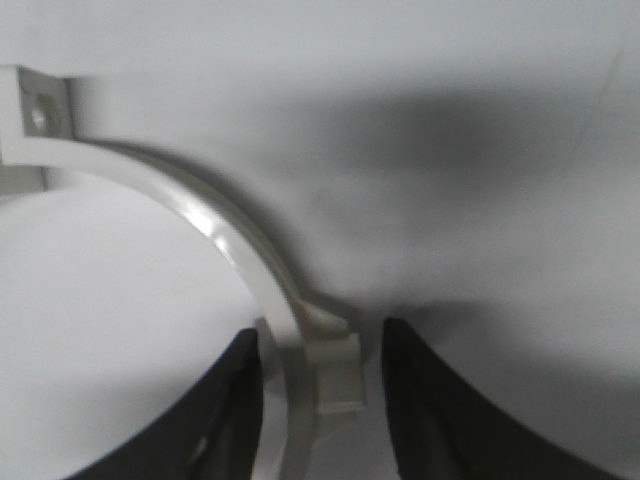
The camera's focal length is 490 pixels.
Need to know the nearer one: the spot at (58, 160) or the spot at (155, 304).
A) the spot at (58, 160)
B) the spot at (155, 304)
A
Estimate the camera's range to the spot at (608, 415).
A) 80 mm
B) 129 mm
B
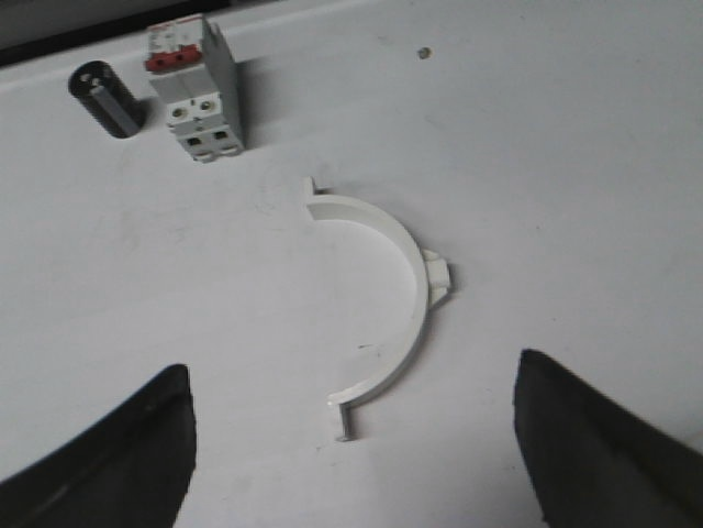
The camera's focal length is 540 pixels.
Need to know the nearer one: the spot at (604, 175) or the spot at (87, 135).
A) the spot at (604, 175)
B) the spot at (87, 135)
A
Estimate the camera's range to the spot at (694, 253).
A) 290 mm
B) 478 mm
A
